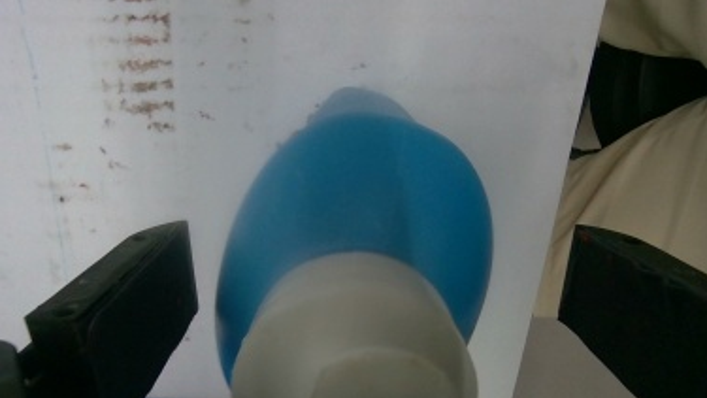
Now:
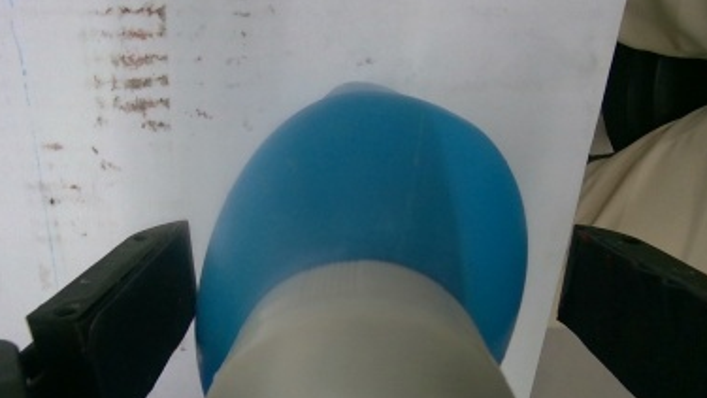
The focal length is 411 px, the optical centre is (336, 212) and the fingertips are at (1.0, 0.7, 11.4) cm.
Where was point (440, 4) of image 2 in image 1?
[429, 11]
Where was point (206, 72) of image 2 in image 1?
[209, 76]
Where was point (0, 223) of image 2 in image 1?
[12, 220]
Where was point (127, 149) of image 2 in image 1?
[134, 150]
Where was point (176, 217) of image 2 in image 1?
[177, 217]
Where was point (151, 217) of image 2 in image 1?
[157, 215]
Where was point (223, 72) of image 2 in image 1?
[225, 76]
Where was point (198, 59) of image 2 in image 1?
[202, 64]
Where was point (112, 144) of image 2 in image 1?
[119, 144]
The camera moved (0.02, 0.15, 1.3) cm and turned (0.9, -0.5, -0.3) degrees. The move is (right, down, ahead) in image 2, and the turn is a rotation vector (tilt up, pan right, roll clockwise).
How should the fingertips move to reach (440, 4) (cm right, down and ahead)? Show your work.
In image 1: (429, 11)
Lens distortion: small
Without the rotation = (429, 11) rotated by (-0.9, 0.5, 0.3) degrees = (433, 19)
Disparity in y = 19 - 4 = 15 px
Pixels from centre = 19 - 212 = -193 px
Depth = (focal length · move down - pixels from centre · move ahead) / disparity = (411 · 0.15 - (-193) · 1.3) / 15 = (61.65 - (-250.9)) / 15 = 312.55 / 15 = 20.8 cm
Right of the camera = (x - centre x) · depth / focal length = (440 - 336) · 20.8 / 411 = 5.3 cm
Down from the camera = (y - centre y) · depth / focal length = (4 - 212) · 20.8 / 411 = -10.5 cm
Offset = (right, down, depth) - fingertips = (5.3, -10.5, 20.8) - (1.0, 0.7, 11.4) = (4.3, -11.2, 9.4) cm
Between the fingers? no
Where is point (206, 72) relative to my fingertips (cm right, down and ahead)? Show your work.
In image 1: (209, 76)
Lens distortion: small
Without the rotation = (209, 76) rotated by (-0.9, 0.5, 0.3) degrees = (214, 83)
Disparity in y = 83 - 72 = 11 px
Pixels from centre = 83 - 212 = -129 px
Depth = (focal length · move down - pixels from centre · move ahead) / disparity = (411 · 0.15 - (-129) · 1.3) / 11 = (61.65 - (-167.7)) / 11 = 229.35 / 11 = 20.8 cm
Right of the camera = (x - centre x) · depth / focal length = (206 - 336) · 20.8 / 411 = -6.6 cm
Down from the camera = (y - centre y) · depth / focal length = (72 - 212) · 20.8 / 411 = -7.1 cm
Offset = (right, down, depth) - fingertips = (-6.6, -7.1, 20.8) - (1.0, 0.7, 11.4) = (-7.6, -7.8, 9.4) cm
Between the fingers? no
